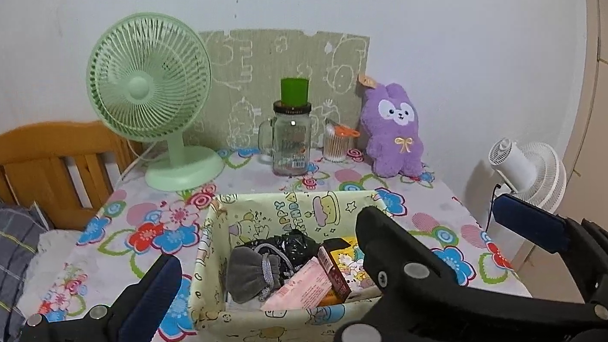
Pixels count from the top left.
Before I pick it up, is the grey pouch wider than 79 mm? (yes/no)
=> no
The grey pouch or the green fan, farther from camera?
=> the green fan
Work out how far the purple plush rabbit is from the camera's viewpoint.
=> 525 mm
